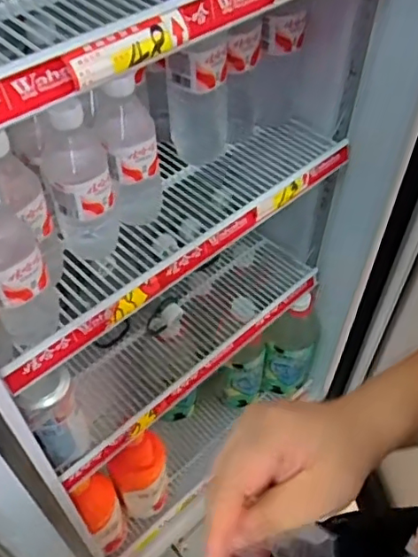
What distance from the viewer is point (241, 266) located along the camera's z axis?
925mm

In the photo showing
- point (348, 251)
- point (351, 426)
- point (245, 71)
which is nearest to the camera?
point (351, 426)

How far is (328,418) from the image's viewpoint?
0.295 meters

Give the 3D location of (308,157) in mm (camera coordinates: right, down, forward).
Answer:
(135, -164, 760)

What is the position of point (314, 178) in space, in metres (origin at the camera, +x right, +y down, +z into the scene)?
(0.131, -0.124, 0.692)

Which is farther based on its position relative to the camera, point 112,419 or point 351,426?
point 112,419

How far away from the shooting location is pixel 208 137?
0.696m

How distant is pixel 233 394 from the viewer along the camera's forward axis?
1018 mm

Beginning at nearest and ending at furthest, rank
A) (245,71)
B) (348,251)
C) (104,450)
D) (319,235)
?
(245,71) → (104,450) → (319,235) → (348,251)

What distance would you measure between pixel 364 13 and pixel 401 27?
0.229ft

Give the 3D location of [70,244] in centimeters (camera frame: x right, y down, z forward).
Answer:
(-14.9, -3.6, 61.0)

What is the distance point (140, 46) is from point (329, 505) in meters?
0.311

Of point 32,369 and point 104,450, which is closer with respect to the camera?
point 32,369

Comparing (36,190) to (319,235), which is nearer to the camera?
(36,190)

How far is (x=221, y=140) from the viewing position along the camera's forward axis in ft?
2.331

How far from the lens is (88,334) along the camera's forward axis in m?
0.551

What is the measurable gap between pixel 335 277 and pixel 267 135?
0.343 metres

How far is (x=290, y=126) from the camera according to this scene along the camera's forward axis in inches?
29.27

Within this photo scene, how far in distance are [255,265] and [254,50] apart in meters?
0.373

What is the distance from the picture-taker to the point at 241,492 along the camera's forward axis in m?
0.266

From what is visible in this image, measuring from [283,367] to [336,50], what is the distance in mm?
547

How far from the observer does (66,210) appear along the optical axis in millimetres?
555

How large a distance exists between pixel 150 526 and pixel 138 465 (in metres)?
0.225
